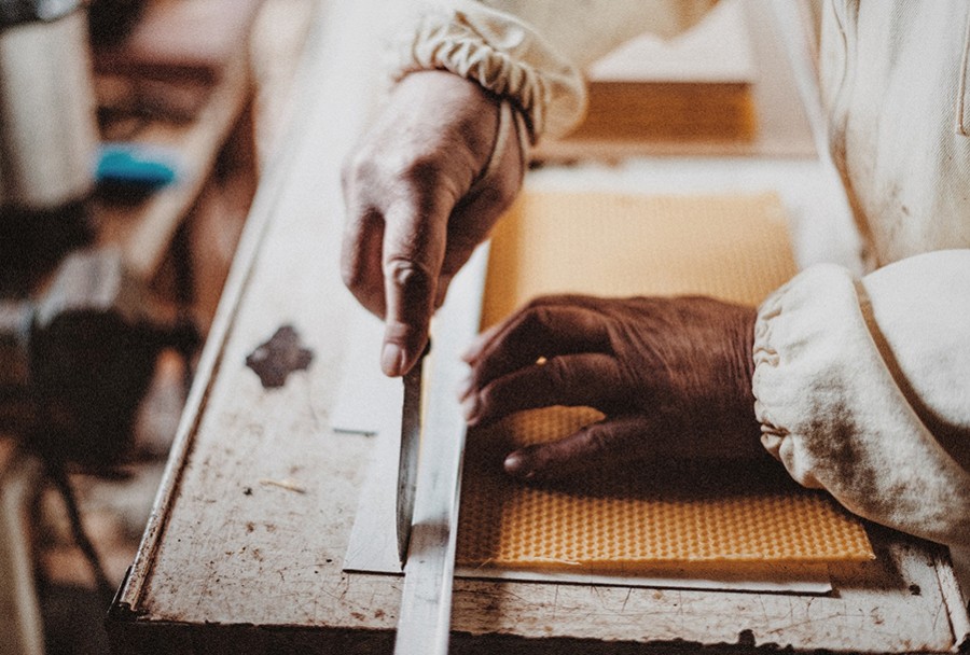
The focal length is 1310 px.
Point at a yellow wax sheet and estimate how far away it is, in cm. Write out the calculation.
Position in the image: (657, 490)
Endpoints: (622, 196), (654, 568)
Span in the image = √((654 - 622)² + (568 - 196)²) = 373 px
Physical span ≈ 21.8 cm
Distance from the camera = focal length × physical span / span in the image = 1310 × 21.8 / 373 = 76.6 cm
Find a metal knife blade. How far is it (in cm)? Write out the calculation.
Position in the image: (410, 453)
Endpoints: (401, 565), (429, 343)
Span in the image = √((429 - 401)² + (565 - 343)²) = 224 px
Physical span ≈ 12.6 cm
Distance from the camera = focal length × physical span / span in the image = 1310 × 12.6 / 224 = 73.7 cm
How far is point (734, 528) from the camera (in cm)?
73.5
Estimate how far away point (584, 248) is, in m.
0.93
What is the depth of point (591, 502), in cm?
75.0
